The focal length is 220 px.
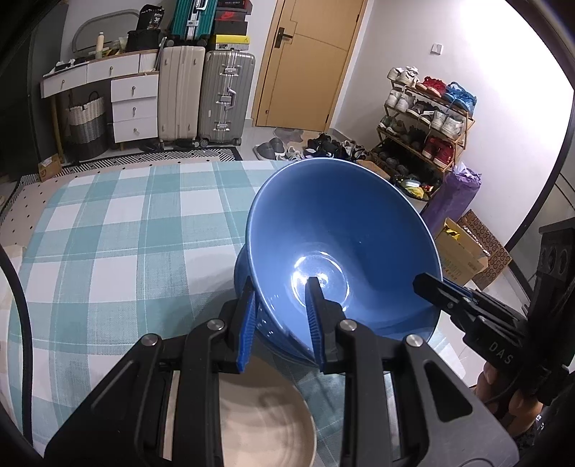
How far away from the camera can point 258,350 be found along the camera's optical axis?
10.51 inches

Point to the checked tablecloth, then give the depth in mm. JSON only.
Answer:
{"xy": [125, 232], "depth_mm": 356}

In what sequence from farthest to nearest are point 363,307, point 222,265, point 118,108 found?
point 118,108
point 222,265
point 363,307

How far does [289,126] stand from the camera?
2761 millimetres

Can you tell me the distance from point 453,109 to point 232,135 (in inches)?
77.24

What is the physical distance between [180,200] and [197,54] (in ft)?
5.07

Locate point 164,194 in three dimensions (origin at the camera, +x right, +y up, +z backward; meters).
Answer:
(-0.277, 0.071, -0.463)

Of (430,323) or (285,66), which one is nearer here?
(430,323)

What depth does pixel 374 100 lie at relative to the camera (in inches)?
85.52

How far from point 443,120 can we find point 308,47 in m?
1.80

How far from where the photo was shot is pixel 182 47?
1143mm

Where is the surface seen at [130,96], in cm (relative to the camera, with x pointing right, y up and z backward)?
(-120.9, 103.2, -123.0)

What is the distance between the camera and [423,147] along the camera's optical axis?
1.51 m

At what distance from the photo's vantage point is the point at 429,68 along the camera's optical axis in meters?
1.36

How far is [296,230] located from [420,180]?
6.274 ft

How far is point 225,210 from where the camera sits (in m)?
0.47

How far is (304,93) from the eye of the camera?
2.47 meters

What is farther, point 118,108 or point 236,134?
point 236,134
